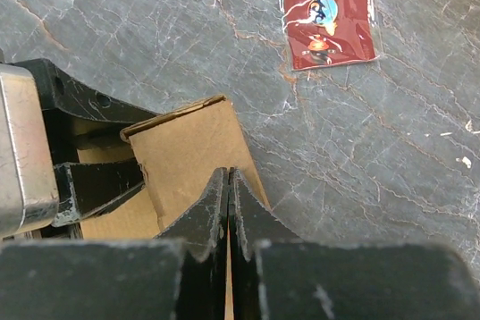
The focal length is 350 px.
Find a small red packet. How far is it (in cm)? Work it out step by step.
Pixel: (330, 23)
Edges: (283, 24), (374, 11)
Apparent size = √((374 − 283)² + (24 − 11)²) = 92 px
Real size ≈ 6.8 cm
Distance from the camera = focal length × real size / apparent size = 350 × 6.8 / 92 = 25.9 cm
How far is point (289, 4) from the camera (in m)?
0.254
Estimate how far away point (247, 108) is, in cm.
24.9
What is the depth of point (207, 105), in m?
0.160
